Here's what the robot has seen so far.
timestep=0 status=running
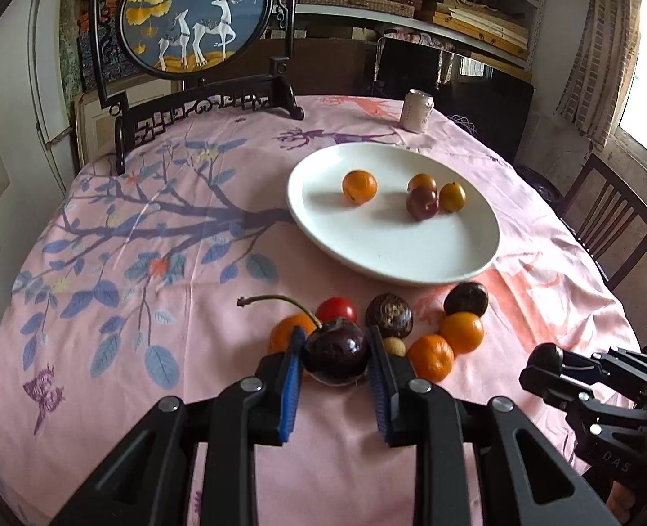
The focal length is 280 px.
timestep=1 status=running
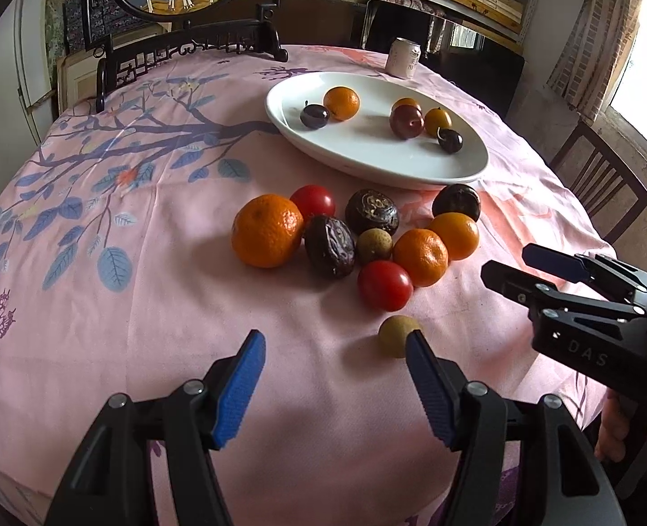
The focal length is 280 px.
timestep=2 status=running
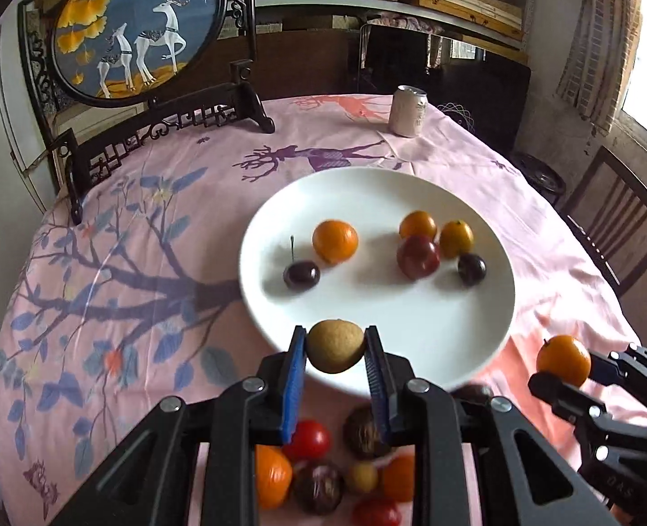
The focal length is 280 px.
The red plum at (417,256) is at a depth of 22.6 centimeters.
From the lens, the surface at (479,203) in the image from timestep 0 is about 31.6 centimeters away.
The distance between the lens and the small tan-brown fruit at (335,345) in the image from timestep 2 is 11.0 centimeters.
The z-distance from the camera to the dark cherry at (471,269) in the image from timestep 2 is 23.3 centimeters.
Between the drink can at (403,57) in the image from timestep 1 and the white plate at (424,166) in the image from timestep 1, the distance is 37.8 centimeters.
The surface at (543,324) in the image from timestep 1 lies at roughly 9.0 centimeters from the camera.
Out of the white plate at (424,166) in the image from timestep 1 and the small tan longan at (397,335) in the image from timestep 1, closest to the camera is the small tan longan.
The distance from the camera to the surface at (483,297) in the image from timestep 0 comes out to 21.0 centimeters.
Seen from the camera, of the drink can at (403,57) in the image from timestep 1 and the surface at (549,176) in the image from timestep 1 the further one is the drink can at (403,57) in the image from timestep 1.
